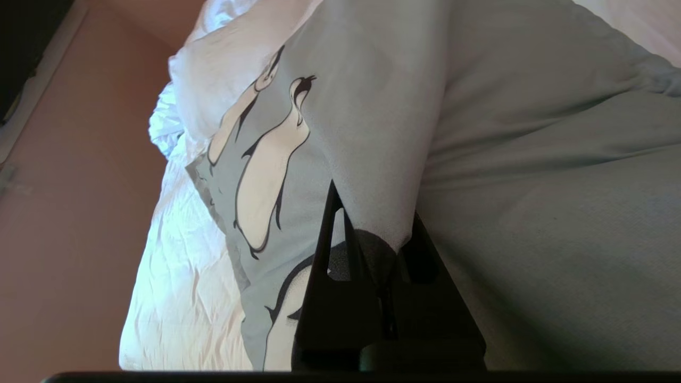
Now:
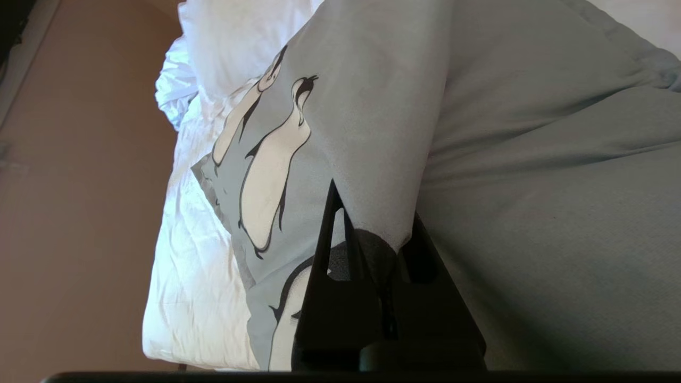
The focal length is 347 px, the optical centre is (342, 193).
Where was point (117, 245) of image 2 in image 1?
[109, 261]
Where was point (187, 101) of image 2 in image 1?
[176, 136]
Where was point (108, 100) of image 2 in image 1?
[109, 126]
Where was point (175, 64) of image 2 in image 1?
[167, 105]
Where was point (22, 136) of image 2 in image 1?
[28, 159]
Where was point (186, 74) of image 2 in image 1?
[175, 114]
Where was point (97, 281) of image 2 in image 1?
[87, 295]
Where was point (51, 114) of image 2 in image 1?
[56, 139]
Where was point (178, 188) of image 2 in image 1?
[161, 216]
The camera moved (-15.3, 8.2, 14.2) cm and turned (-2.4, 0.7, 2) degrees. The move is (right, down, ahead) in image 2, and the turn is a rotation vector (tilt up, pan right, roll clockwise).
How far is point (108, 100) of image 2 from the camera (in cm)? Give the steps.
Same point in image 1: (109, 126)
Lens distortion: small
With the camera's turn undone = (109, 126) rotated by (2.4, -0.7, -2) degrees = (98, 119)
Parallax in y = 119 - 100 = 19 px
Pixels from centre = 119 - 193 = -74 px
Depth = (focal length × move down - pixels from centre × move ahead) / parallax = (347 × 8.2 - (-74) × 14.2) / 19 = (2845.4 - (-1050.8)) / 19 = 3896.2 / 19 = 205.1 cm
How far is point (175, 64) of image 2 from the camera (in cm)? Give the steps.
Same point in image 1: (167, 105)
Lens distortion: small
With the camera's turn undone = (167, 105) rotated by (2.4, -0.7, -2) degrees = (156, 95)
Parallax in y = 95 - 64 = 31 px
Pixels from centre = 95 - 193 = -98 px
Depth = (focal length × move down - pixels from centre × move ahead) / parallax = (347 × 8.2 - (-98) × 14.2) / 31 = (2845.4 - (-1391.6)) / 31 = 4237 / 31 = 136.7 cm
